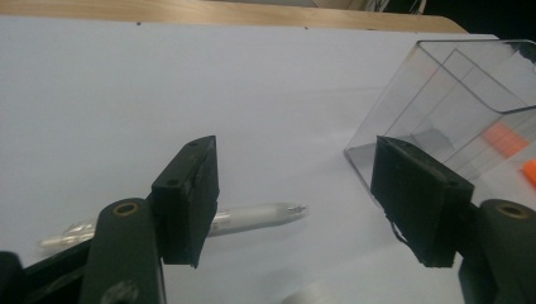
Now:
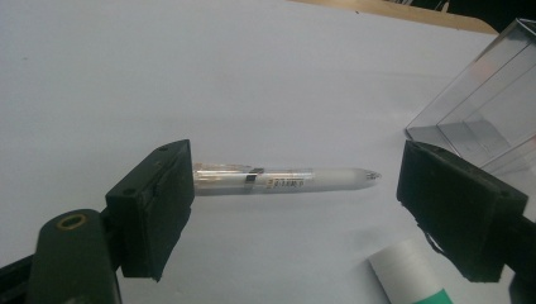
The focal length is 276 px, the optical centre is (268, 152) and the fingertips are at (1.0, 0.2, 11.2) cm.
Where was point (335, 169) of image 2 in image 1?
[257, 206]
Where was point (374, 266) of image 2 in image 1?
out of view
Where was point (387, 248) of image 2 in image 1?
[296, 292]
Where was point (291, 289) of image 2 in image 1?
out of view
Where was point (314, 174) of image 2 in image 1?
[229, 215]
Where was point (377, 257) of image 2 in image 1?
[287, 302]
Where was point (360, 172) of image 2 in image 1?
[281, 208]
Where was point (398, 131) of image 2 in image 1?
[337, 152]
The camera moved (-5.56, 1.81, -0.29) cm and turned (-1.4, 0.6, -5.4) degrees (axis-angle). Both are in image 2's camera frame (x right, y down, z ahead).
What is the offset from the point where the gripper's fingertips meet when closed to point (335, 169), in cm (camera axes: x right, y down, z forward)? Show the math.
In image 1: (257, 206)
Lens distortion: small
Without the rotation = (257, 206) rotated by (1.4, -0.6, 5.4) degrees = (249, 198)
Parallax in x = 249 - 335 = -86 px
Pixels from centre = 249 - 268 = -19 px
Depth = (focal length * move right - pixels from centre * move ahead) / parallax = (276 * (-5.56) - (-19) * (-0.29)) / (-86) = (-1534.56 - 5.51) / (-86) = -1540.07 / (-86) = 17.9 cm
Right of the camera = (x - centre x) * depth / focal length = (335 - 268) * 17.9 / 276 = 4.3 cm
Down from the camera = (y - centre y) * depth / focal length = (169 - 152) * 17.9 / 276 = 1.1 cm
Offset = (right, down, depth) - fingertips = (4.3, 1.1, 17.9) - (1.0, 0.2, 11.2) = (3.3, 0.9, 6.7) cm
Is that point where the fingertips would close? no
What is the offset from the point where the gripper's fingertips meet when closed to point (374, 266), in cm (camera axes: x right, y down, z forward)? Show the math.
In image 1: out of view, so can't triangulate
Depth by eye: about 14.3 cm
Right of the camera = (x - centre x) * depth / focal length = (374 - 268) * 14.3 / 276 = 5.5 cm
Down from the camera = (y - centre y) * depth / focal length = (266 - 152) * 14.3 / 276 = 5.9 cm
Offset = (right, down, depth) - fingertips = (5.5, 5.9, 14.3) - (1.0, 0.2, 11.2) = (4.5, 5.7, 3.1) cm
Is that point where the fingertips would close? no
